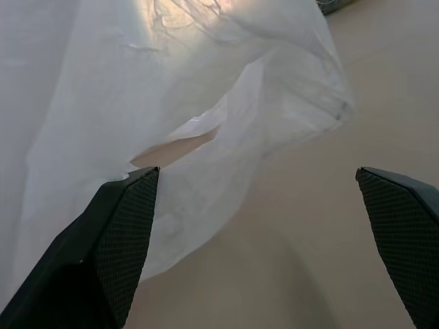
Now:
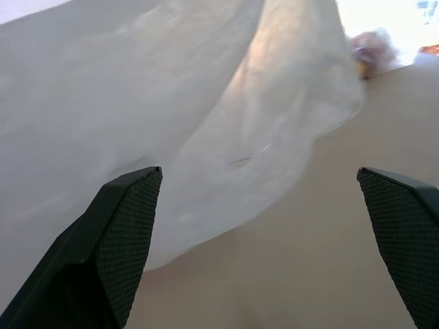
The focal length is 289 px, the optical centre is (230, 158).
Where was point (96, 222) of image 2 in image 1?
on the gripper
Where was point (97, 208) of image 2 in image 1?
on the gripper
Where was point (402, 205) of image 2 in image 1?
on the gripper
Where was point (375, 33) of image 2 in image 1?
out of view
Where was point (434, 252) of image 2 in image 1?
on the gripper
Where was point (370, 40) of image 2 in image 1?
out of view
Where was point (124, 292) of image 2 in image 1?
on the gripper
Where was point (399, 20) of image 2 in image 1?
out of view
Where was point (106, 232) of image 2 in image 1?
on the gripper
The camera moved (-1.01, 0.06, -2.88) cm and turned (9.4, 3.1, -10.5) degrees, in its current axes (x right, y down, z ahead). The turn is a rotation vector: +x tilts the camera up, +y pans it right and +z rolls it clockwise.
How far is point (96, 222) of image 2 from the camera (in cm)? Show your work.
In image 1: it moves with the camera, so can't triangulate
Estimated depth ≈ 6.4 cm
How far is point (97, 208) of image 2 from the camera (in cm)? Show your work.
In image 1: it moves with the camera, so can't triangulate
Estimated depth ≈ 6.8 cm
